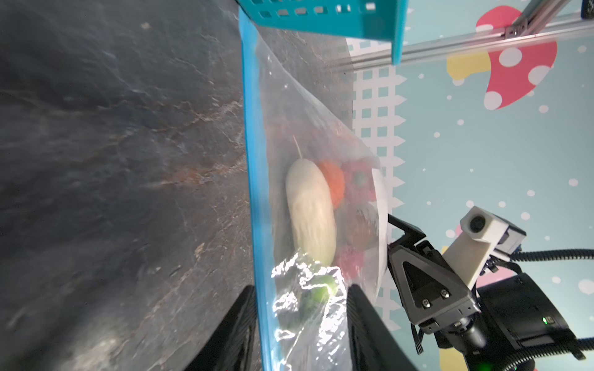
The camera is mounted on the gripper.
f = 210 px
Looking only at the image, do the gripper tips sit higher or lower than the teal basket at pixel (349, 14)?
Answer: lower
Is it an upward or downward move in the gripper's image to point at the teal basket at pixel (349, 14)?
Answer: up
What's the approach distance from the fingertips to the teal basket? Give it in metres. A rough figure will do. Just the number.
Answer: 0.10
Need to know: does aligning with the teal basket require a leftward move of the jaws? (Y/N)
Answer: N
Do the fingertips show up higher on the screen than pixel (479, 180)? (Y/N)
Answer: N
